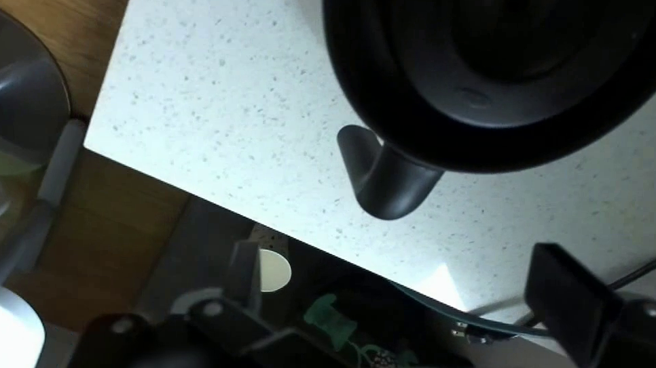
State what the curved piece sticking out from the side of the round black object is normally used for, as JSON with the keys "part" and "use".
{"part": "handle", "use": "gripping and lifting the object"}
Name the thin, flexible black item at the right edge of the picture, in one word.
Cable
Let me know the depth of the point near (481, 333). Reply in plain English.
Looks like 49.8 cm.
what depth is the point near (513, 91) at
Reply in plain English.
Maybe 18.3 cm.
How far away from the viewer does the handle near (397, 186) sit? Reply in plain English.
Around 22.0 cm.
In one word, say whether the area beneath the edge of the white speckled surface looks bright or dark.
Dark
